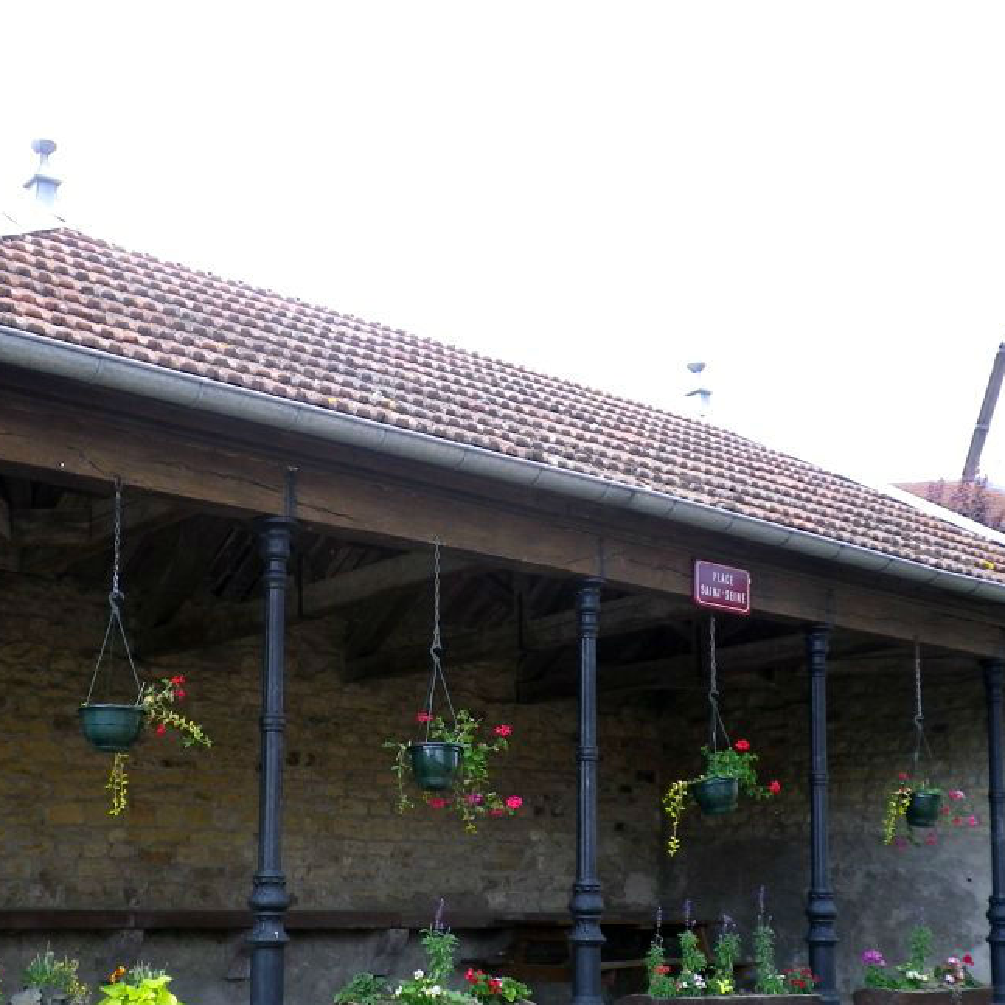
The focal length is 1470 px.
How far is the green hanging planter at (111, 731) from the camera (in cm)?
530.1
